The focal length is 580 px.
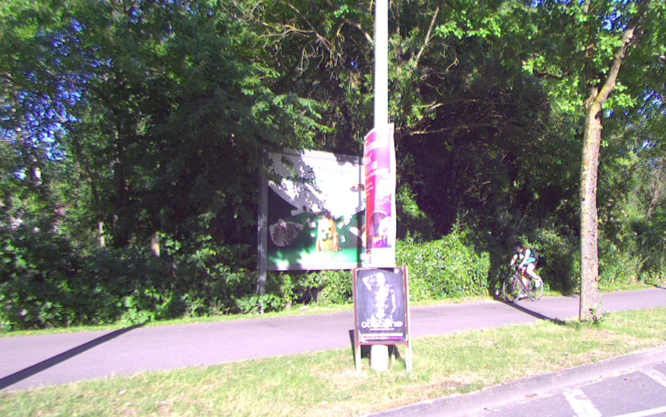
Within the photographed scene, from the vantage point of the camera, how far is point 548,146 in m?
18.1

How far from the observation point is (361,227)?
1518 cm

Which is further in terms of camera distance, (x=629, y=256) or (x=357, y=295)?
(x=629, y=256)

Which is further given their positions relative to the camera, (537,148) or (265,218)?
(537,148)

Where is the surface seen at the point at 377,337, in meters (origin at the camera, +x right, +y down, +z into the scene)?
(0.53, 1.47, 6.75)

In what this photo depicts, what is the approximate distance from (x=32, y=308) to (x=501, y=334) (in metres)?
7.79

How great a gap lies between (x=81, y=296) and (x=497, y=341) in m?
7.65

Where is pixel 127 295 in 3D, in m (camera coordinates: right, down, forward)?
(-3.95, 1.63, 11.34)

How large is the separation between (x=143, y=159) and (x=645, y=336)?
31.8 feet

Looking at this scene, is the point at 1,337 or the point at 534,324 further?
the point at 534,324

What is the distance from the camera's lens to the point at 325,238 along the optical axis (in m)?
14.5

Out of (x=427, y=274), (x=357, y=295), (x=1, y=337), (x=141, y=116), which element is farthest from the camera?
(x=427, y=274)

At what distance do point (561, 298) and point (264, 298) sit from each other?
27.1 ft

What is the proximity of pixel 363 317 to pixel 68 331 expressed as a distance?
15.8 ft

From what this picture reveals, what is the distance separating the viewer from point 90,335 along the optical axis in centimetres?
859

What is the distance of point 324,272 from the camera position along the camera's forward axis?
14704mm

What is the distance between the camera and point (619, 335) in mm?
8909

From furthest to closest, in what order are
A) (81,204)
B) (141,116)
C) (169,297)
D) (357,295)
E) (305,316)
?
(81,204), (141,116), (169,297), (305,316), (357,295)

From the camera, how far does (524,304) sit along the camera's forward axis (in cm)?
1378

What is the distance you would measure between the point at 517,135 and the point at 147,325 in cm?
1205

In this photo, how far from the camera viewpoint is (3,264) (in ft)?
33.8

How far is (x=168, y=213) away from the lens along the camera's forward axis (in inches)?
579

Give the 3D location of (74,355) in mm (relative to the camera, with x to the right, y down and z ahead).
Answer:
(-3154, 1738, 7201)
